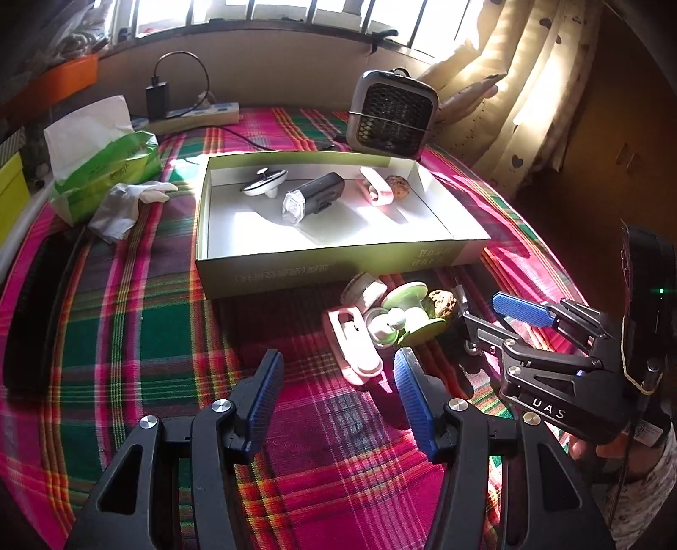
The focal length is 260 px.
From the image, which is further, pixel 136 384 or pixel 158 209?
pixel 158 209

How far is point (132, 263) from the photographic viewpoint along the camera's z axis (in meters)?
0.159

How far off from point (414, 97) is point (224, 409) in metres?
0.383

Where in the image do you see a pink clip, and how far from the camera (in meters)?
[377,186], 0.246 meters

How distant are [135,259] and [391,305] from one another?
7.82 inches

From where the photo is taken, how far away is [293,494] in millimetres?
99

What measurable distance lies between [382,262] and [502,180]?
918 millimetres

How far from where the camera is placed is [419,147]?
1.071ft

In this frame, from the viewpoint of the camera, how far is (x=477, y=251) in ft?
0.717

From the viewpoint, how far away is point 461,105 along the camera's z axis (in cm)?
45.9

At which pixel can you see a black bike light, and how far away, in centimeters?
(313, 197), 20.5 centimeters

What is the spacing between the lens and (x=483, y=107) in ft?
1.899

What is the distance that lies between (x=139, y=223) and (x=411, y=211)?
279mm

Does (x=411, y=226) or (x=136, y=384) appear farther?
(x=411, y=226)

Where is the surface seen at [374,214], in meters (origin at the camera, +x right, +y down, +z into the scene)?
(0.036, -0.072, 0.249)

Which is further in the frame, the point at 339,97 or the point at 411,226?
the point at 339,97

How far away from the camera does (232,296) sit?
0.163 metres

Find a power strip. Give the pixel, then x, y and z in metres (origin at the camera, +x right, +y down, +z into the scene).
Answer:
(199, 114), at (-0.233, -0.291, 0.321)

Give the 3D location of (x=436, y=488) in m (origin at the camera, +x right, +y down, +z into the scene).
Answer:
(0.057, 0.116, 0.110)

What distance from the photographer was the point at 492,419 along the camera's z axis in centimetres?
6.9

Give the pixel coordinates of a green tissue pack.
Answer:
(106,165)
